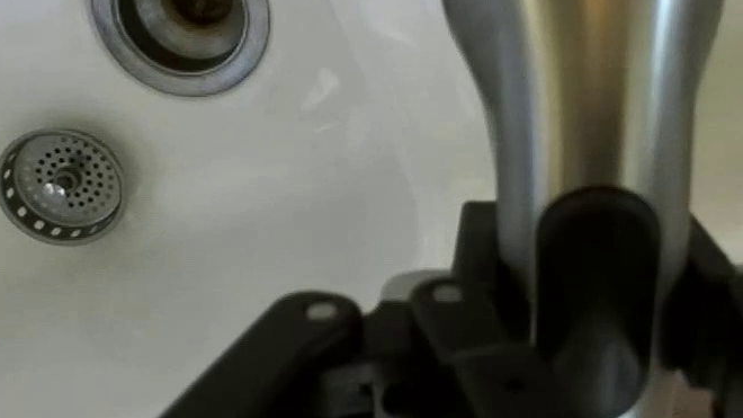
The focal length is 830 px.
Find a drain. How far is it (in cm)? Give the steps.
Pixel: (56, 169)
Edges: (59, 130), (59, 243)
Apparent span = 243 - 130 = 113 px
Real span: about 7.8 cm
Distance from the camera = focal length * real span / apparent span = 830 * 7.8 / 113 = 57.3 cm
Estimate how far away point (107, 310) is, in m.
0.514
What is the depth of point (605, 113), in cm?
13.2
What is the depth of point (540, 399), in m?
0.095
